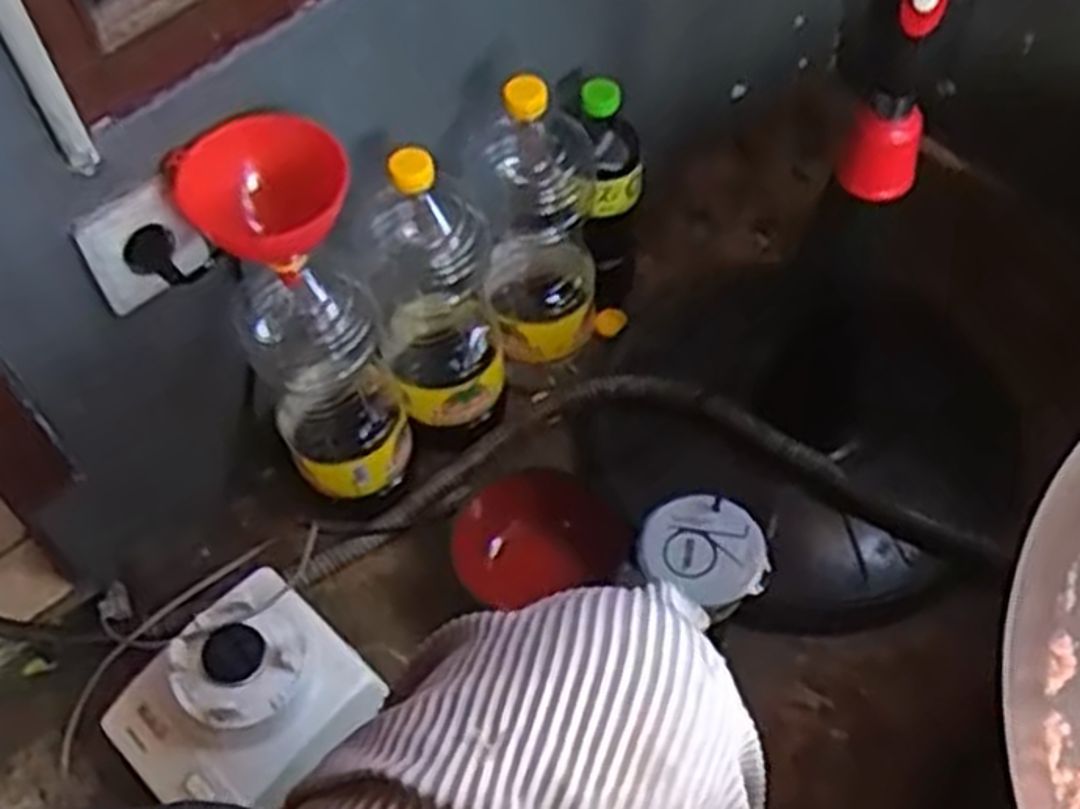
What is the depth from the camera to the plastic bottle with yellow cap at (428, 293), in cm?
87.8
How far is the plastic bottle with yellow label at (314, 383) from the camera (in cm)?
86.8
